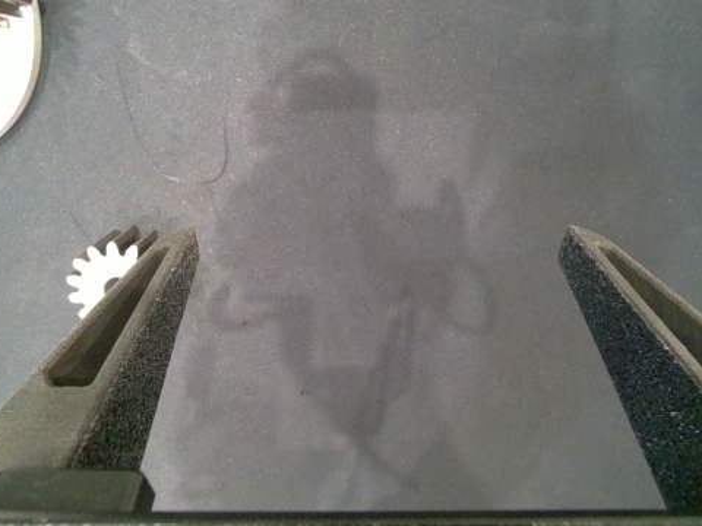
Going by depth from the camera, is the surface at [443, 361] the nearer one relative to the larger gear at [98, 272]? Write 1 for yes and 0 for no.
0
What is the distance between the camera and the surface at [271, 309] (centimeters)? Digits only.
26.5
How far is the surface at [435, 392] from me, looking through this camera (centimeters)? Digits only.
29.0
